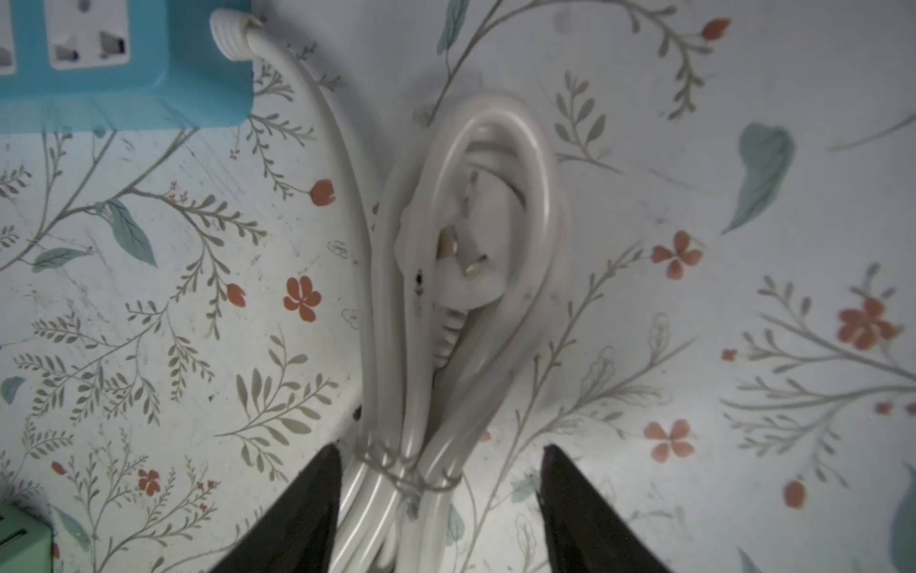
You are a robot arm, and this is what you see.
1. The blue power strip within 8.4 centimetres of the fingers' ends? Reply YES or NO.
NO.
